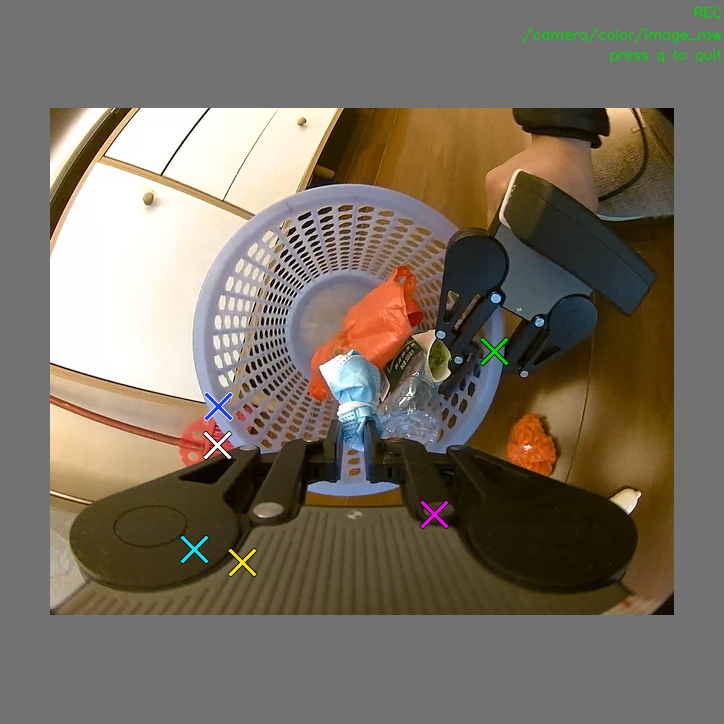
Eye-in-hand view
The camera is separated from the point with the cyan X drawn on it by 44mm.
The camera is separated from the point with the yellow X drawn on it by 45mm.
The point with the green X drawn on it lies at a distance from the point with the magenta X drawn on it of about 171mm.
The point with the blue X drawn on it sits 218mm from the camera.
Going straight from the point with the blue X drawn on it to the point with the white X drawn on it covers 529mm.
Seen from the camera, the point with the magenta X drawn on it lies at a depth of 61mm.
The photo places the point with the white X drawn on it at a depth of 659mm.
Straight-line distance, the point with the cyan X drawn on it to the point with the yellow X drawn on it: 11mm.
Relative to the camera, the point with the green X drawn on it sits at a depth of 203mm.
